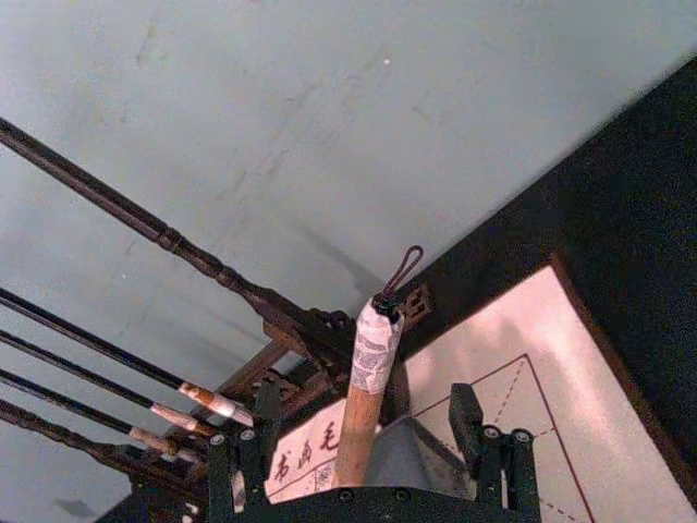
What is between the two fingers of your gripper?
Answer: A wooden rod with a patterned wrapped end
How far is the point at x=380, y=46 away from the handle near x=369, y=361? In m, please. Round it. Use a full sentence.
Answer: Measured point to point, the point at x=380, y=46 and the handle near x=369, y=361 are 0.24 m apart.
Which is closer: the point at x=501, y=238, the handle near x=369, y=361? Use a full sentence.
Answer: In this photo, of the point at x=501, y=238 and the handle near x=369, y=361, the one closer to the camera is the handle near x=369, y=361.
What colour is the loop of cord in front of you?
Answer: The loop of cord is dark reddish-brown.
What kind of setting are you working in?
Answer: You are at a calligraphy setup, with brushes hanging on a dark rack and a sheet of paper with Chinese characters, next to a pale wall.
